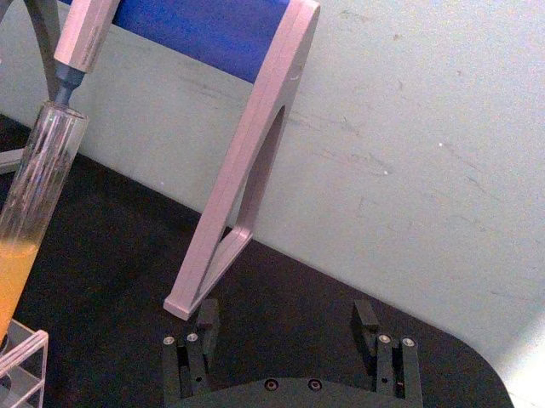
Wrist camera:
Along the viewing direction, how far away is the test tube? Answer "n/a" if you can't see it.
I'd estimate 14.5 cm.
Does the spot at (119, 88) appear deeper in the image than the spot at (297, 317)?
Yes
